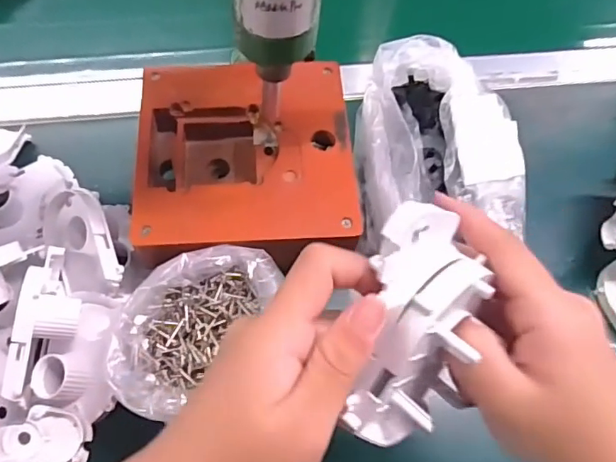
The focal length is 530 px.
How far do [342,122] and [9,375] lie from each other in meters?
0.270

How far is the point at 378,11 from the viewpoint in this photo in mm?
1039

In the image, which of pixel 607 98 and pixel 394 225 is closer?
pixel 394 225

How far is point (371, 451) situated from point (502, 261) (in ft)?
0.618

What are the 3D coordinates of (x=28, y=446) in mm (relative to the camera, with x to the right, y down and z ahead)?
(-170, 131, 312)

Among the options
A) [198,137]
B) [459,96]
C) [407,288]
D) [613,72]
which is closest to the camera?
[407,288]

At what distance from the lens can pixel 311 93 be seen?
15.40 inches

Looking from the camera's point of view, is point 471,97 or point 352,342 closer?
point 352,342

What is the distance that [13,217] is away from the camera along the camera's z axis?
39.1 centimetres

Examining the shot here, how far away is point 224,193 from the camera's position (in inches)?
14.15

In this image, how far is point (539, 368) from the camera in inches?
8.10

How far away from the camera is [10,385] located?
294 mm

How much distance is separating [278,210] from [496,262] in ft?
0.546

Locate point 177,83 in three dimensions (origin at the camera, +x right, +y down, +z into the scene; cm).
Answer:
(-9.8, -11.1, 39.3)

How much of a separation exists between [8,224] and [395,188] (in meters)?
0.292

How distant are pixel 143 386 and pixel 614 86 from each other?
0.491 m

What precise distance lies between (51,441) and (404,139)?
0.317 m

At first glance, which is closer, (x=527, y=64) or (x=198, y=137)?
(x=198, y=137)

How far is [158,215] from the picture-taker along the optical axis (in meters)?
0.346

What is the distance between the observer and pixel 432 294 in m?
0.204

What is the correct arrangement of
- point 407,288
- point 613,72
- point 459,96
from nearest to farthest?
1. point 407,288
2. point 459,96
3. point 613,72

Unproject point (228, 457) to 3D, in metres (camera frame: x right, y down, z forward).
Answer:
(-0.027, 0.077, 0.179)

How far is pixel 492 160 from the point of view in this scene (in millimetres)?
436
